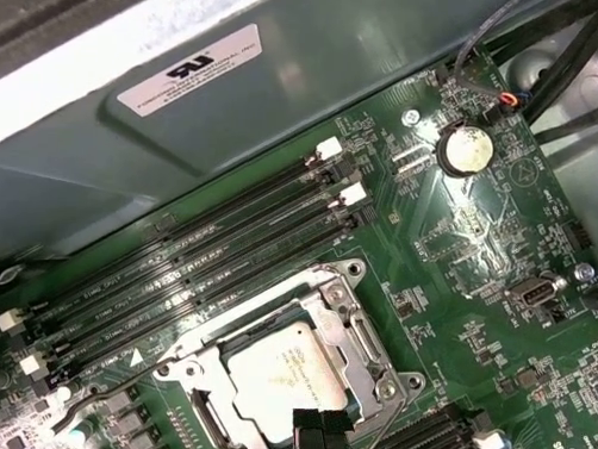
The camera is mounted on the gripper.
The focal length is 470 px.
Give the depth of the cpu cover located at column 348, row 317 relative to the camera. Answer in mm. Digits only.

200

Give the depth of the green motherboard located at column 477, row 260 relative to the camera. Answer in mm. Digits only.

206

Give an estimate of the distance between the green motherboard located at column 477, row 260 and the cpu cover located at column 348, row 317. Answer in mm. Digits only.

62

